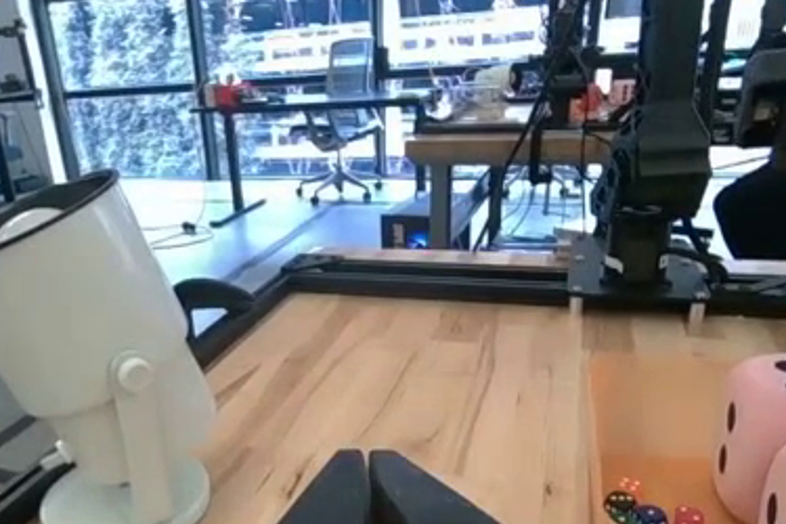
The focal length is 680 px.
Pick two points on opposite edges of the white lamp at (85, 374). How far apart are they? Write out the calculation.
True span ≈ 9.3 cm
Edge pixels: (22, 403), (185, 331)
Apparent span = √((185 - 22)² + (403 - 331)²) = 178 px
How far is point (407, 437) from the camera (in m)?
0.484
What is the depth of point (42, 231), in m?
0.319
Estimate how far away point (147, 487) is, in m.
0.377
